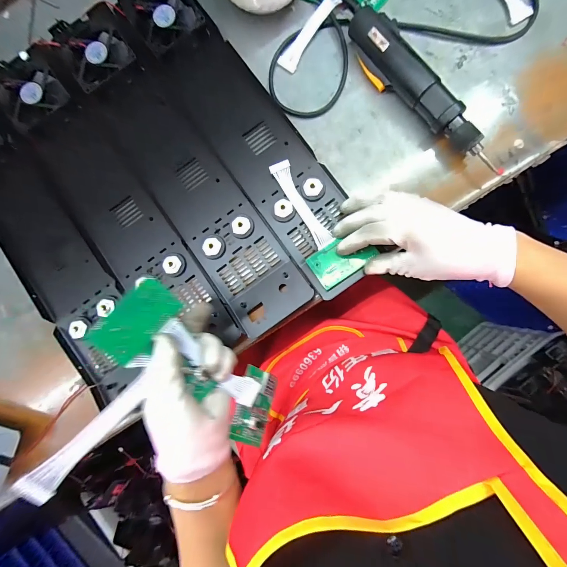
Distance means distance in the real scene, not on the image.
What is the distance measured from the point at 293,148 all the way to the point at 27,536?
135.9 centimetres

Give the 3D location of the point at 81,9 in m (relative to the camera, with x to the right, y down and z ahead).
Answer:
(-0.292, -0.396, 0.413)

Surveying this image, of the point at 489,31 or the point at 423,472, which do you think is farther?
the point at 489,31

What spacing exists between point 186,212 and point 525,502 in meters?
0.39

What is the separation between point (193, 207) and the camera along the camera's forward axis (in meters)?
0.37

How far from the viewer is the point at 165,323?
0.888 ft

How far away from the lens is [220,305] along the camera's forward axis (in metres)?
0.35

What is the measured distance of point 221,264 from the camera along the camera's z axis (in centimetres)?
35.9

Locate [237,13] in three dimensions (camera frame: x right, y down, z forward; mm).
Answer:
(-62, -359, 377)

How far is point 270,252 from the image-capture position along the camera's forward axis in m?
0.35

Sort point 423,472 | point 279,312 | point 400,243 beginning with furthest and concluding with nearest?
point 279,312, point 400,243, point 423,472

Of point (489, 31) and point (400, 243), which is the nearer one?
point (400, 243)

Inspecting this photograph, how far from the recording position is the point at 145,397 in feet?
0.85

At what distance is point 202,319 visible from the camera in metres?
0.30

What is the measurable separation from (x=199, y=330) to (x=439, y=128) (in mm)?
362

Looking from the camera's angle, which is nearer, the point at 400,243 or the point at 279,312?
the point at 400,243

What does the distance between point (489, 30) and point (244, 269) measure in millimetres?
434

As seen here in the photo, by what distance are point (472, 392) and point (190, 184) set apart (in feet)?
1.22

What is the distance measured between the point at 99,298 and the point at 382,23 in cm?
48.0

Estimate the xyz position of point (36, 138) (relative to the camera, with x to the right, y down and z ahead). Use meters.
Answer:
(-0.313, -0.184, 0.368)

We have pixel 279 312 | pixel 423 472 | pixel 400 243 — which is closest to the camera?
pixel 423 472

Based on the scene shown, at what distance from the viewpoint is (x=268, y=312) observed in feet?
1.14

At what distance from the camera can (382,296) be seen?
501 millimetres
